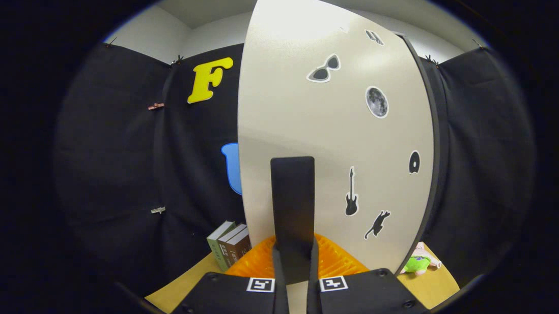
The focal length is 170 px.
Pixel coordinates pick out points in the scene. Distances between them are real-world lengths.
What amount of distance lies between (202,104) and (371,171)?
858 mm

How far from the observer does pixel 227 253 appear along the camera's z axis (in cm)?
37.2

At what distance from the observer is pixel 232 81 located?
747 millimetres

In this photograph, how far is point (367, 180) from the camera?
167 mm

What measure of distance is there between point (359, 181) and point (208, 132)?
0.763m

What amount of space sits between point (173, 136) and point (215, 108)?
0.306 m

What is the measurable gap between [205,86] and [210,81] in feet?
0.137

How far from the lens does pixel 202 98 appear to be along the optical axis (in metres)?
0.761

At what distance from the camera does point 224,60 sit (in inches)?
29.27

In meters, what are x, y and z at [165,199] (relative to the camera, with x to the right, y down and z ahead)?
(-0.640, 0.258, 0.735)

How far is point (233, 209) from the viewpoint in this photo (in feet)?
2.458

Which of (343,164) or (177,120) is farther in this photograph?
(177,120)

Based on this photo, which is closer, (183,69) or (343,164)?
(343,164)

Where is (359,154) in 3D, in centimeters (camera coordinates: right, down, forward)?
(8.6, -0.4, 16.5)

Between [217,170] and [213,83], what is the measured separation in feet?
1.723

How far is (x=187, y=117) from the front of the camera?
780mm

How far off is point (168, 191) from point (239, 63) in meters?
0.873

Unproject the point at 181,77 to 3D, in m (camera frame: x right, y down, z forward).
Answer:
(-0.619, -0.563, 0.784)

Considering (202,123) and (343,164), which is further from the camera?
(202,123)

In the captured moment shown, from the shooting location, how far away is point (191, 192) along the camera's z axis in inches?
30.59

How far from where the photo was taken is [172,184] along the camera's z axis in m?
0.789
